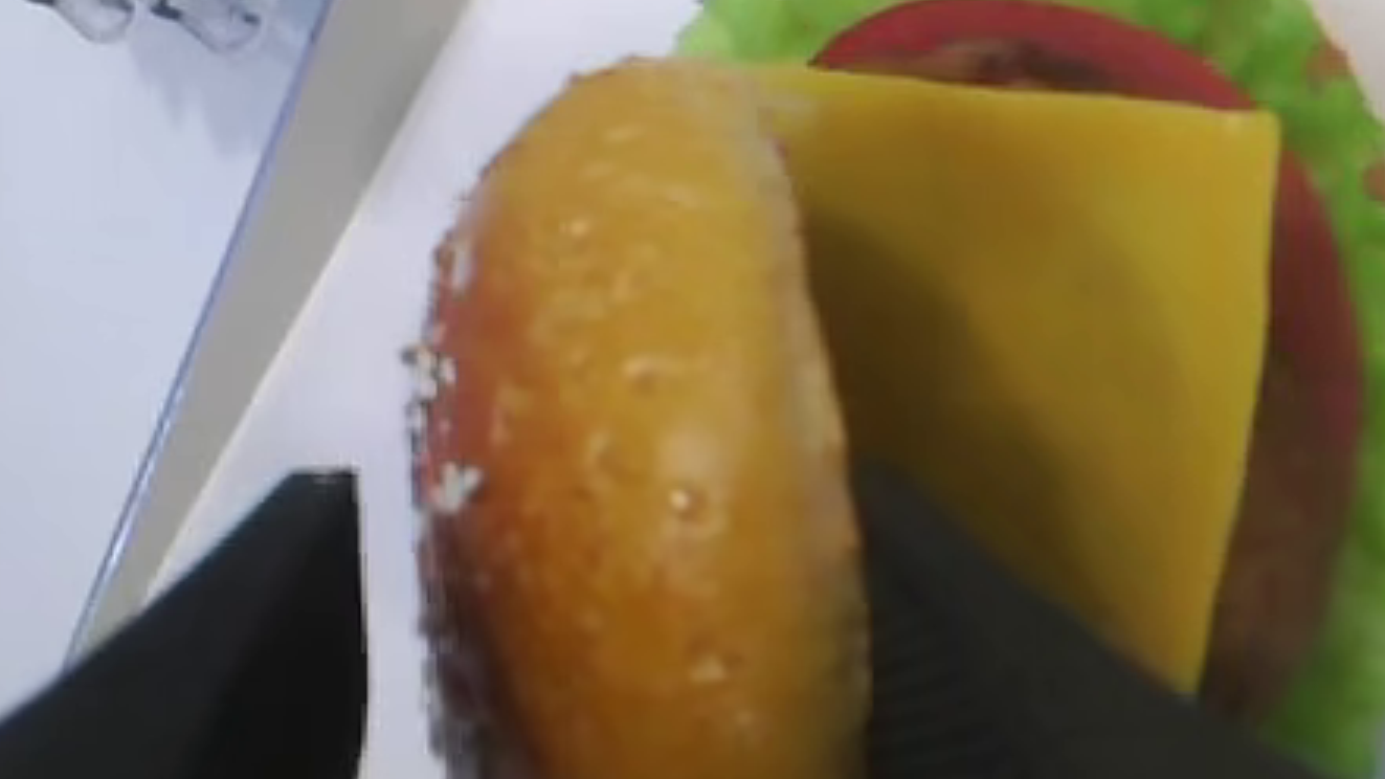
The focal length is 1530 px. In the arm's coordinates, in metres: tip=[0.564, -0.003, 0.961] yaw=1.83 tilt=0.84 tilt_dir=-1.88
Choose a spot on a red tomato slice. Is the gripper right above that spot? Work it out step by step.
Red tomato slice: at (1085, 51)
Where the gripper would land: (580, 635)
Offset right in the picture ≈ 0.010 m
Offset up in the picture ≈ 0.053 m
Picture right, in the arm's axes = (cos(yaw), sin(yaw)) = (cos(1.83), sin(1.83)) = (-0.256, 0.967)
Picture up, in the arm's axes = (-sin(yaw), cos(yaw)) = (-0.967, -0.256)
Move = offset right * picture right + offset up * picture up = 0.010 * (-0.256, 0.967) + 0.053 * (-0.967, -0.256) = (-0.054, -0.004) m
New position = tip + move = (0.564, -0.003) + (-0.054, -0.004) = (0.510, -0.007) m
Distance to move = sqrt((-0.054)^2 + (-0.004)^2) = 0.054 m
Lined up (within 0.02 m)? 0.054 >= 0.02, so no
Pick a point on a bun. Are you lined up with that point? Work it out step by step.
Bun: at (639, 548)
Where the gripper would land: (580, 635)
Offset right in the picture ≈ 0.017 m
Offset up in the picture ≈ 0.010 m
Picture right, in the arm's axes = (cos(yaw), sin(yaw)) = (cos(1.83), sin(1.83)) = (-0.256, 0.967)
Picture up, in the arm's axes = (-sin(yaw), cos(yaw)) = (-0.967, -0.256)
Move = offset right * picture right + offset up * picture up = 0.017 * (-0.256, 0.967) + 0.010 * (-0.967, -0.256) = (-0.014, 0.014) m
New position = tip + move = (0.564, -0.003) + (-0.014, 0.014) = (0.550, 0.011) m
Distance to move = sqrt((-0.014)^2 + 0.014^2) = 0.01980 m
Lined up (within 0.02 m)? 0.01980 < 0.02, so yes
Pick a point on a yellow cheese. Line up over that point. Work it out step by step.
Yellow cheese: at (1037, 265)
Where the gripper would land: (580, 635)
Offset right in the picture ≈ 0.015 m
Offset up in the picture ≈ 0.029 m
Picture right, in the arm's axes = (cos(yaw), sin(yaw)) = (cos(1.83), sin(1.83)) = (-0.256, 0.967)
Picture up, in the arm's axes = (-sin(yaw), cos(yaw)) = (-0.967, -0.256)
Move = offset right * picture right + offset up * picture up = 0.015 * (-0.256, 0.967) + 0.029 * (-0.967, -0.256) = (-0.032, 0.007) m
New position = tip + move = (0.564, -0.003) + (-0.032, 0.007) = (0.532, 0.004) m
Distance to move = sqrt((-0.032)^2 + 0.007^2) = 0.033 m
Already lined up (within 0.02 m)? 0.033 >= 0.02, so no
